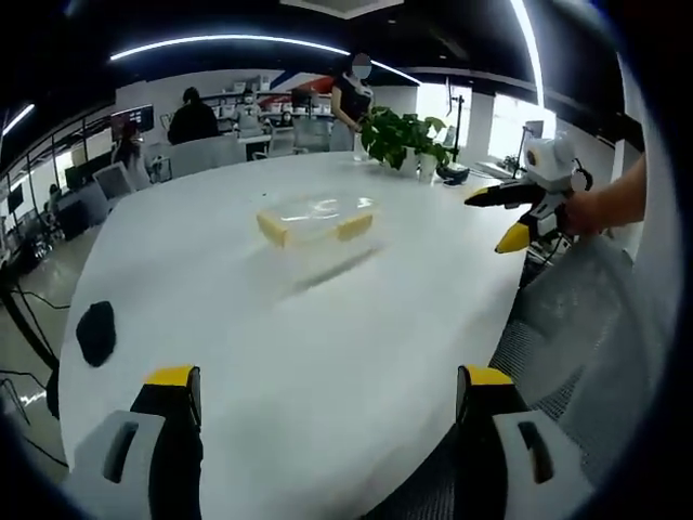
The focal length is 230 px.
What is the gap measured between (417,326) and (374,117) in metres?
0.85

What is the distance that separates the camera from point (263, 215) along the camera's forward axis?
280 mm

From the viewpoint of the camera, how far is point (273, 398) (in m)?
0.16

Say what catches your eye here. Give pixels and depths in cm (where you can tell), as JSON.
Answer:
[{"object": "clear plastic food container", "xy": [316, 219]}, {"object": "yellow latch", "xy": [272, 229], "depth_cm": 26.3}, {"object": "potted plant", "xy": [407, 138], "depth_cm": 75.0}, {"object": "large white table", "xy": [325, 358], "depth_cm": 20.1}]

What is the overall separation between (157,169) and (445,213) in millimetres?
2803

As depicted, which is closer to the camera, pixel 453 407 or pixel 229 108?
pixel 453 407

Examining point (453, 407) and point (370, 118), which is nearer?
point (453, 407)

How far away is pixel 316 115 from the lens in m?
3.51

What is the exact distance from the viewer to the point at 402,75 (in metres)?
4.19

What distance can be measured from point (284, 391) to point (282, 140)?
3.03m

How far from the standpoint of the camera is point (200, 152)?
1.07 meters

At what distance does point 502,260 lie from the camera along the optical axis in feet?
1.19

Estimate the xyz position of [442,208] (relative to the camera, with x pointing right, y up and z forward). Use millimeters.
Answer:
(263, 141, 552)

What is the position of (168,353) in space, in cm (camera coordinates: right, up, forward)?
(-18.3, -9.7, 17.7)

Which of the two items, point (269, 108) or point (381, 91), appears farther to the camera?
point (381, 91)

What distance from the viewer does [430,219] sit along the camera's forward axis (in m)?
0.48

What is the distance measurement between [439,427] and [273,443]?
0.13 metres

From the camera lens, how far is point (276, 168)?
862mm
